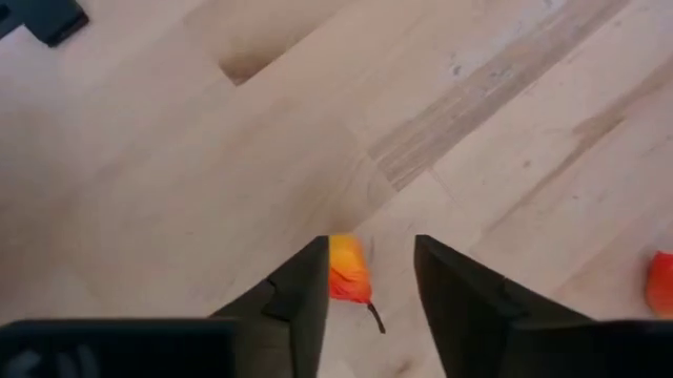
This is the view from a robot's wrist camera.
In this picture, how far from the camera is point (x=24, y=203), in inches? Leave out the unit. 6.5
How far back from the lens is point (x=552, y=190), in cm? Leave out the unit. 18.1
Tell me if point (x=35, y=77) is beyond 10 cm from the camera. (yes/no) yes
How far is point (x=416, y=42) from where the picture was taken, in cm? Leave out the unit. 18.1
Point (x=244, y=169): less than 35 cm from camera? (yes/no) yes
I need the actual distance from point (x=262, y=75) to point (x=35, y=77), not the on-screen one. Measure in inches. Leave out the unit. 4.5
